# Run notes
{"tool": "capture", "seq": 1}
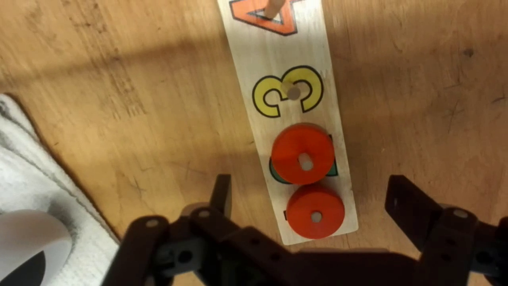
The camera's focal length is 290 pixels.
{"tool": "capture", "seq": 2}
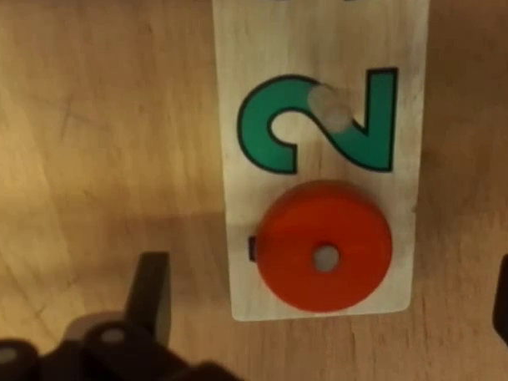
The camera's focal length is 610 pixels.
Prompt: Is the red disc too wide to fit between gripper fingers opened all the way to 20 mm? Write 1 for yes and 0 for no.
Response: 1

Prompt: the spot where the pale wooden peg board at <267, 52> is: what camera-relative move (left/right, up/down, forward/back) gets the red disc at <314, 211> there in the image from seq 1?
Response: Left by 31 mm, then up by 97 mm, then back by 14 mm.

